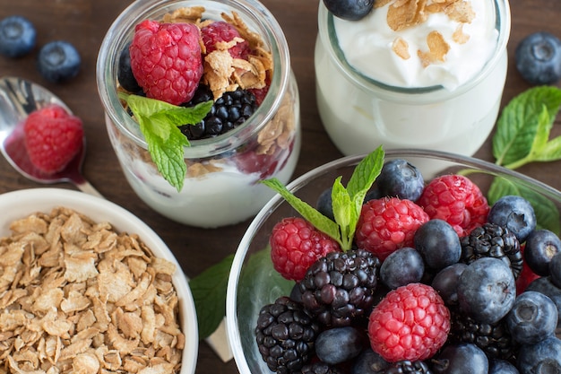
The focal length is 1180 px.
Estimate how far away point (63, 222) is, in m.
0.378
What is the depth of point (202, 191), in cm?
36.5
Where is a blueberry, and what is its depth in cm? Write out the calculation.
Position in the image: (487, 290)
Opposite edges: (483, 322), (490, 257)
Size in the image = sqrt((490 - 483)**2 + (322 - 257)**2) = 65 px
True size ~ 1.7 cm
Distance from the camera = focal length * true size / size in the image = 1180 * 1.7 / 65 = 30.9 cm
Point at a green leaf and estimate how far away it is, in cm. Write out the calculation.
Position in the image: (166, 133)
Opposite edges: (153, 99), (182, 187)
Size in the image = sqrt((182 - 153)**2 + (187 - 99)**2) = 93 px
True size ~ 2.6 cm
Distance from the camera = focal length * true size / size in the image = 1180 * 2.6 / 93 = 33.0 cm
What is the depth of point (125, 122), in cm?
34.7
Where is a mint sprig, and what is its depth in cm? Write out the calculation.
Position in the image: (340, 200)
Opposite edges: (306, 219), (383, 165)
Size in the image = sqrt((383 - 306)**2 + (219 - 165)**2) = 94 px
True size ~ 2.7 cm
Distance from the camera = focal length * true size / size in the image = 1180 * 2.7 / 94 = 33.9 cm
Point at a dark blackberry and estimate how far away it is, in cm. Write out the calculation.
Position in the image: (340, 287)
Opposite edges: (312, 313), (375, 256)
Size in the image = sqrt((375 - 312)**2 + (313 - 256)**2) = 85 px
True size ~ 2.3 cm
Distance from the camera = focal length * true size / size in the image = 1180 * 2.3 / 85 = 31.9 cm
